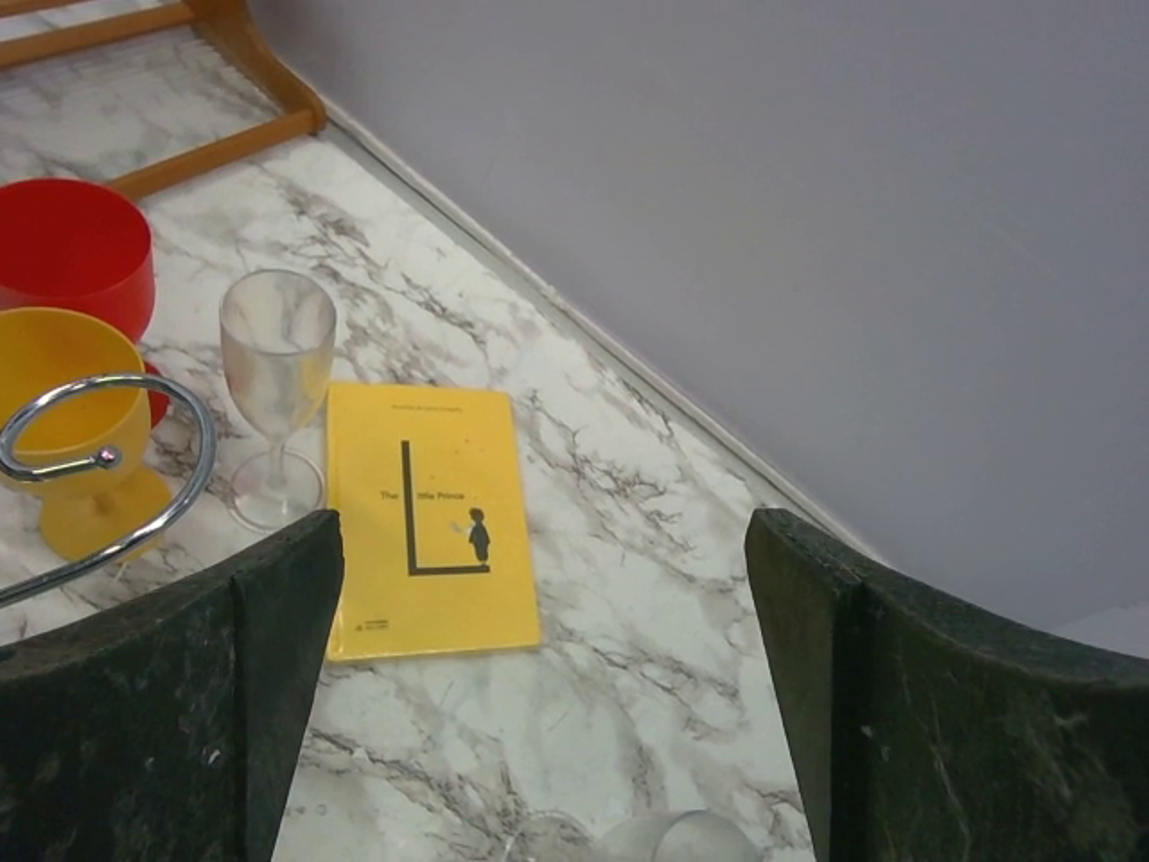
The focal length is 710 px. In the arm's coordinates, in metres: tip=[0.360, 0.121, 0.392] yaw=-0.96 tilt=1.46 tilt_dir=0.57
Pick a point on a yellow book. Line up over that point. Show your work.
Yellow book: at (424, 485)
Where the gripper would land: (352, 765)
Offset right in the picture: about 0.022 m
Offset up in the picture: about 0.194 m
Picture right, in the arm's axes = (cos(yaw), sin(yaw)) = (cos(-0.96), sin(-0.96)) = (0.574, -0.819)
Picture up, in the arm's axes = (-sin(yaw), cos(yaw)) = (0.819, 0.574)
Move = offset right * picture right + offset up * picture up = 0.022 * (0.574, -0.819) + 0.194 * (0.819, 0.574) = (0.172, 0.093) m
New position = tip + move = (0.360, 0.121) + (0.172, 0.093) = (0.532, 0.214) m
Distance to move = sqrt(0.172^2 + 0.093^2) = 0.196 m
Already lined up (within 0.02 m)? 0.196 >= 0.02, so no
